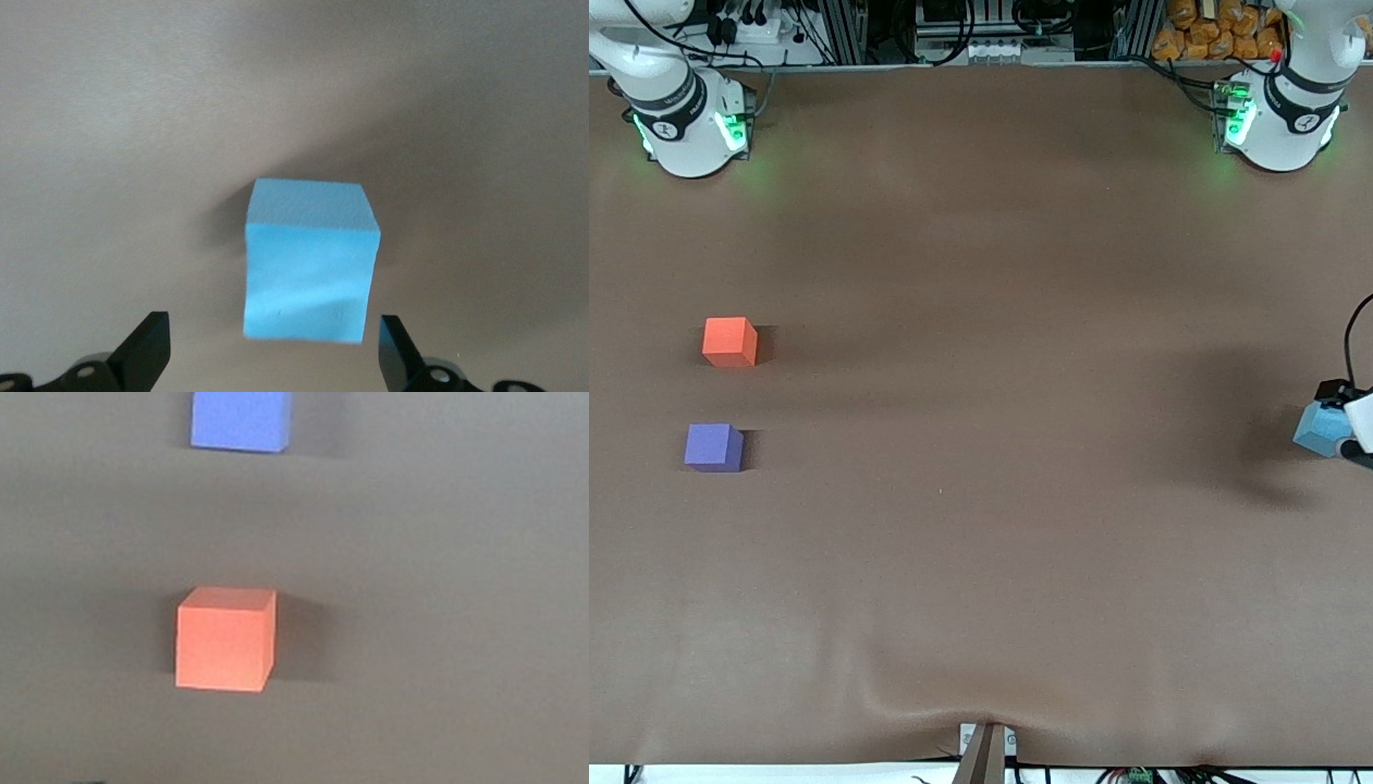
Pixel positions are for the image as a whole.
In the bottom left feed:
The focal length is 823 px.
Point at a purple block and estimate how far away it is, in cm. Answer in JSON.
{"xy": [240, 401], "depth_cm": 55.7}
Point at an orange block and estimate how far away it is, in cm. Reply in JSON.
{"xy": [225, 636], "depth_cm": 58.5}
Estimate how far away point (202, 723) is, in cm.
66.2
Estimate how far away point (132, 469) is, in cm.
63.0
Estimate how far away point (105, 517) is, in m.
0.636
